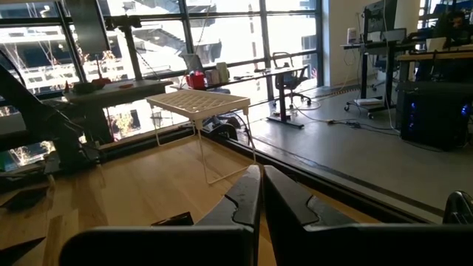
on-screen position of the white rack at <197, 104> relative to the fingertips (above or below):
above
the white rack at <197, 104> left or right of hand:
left
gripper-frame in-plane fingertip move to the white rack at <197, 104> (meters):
left by 0.111, then down by 0.069
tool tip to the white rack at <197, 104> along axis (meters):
0.427
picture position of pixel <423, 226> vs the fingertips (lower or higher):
lower
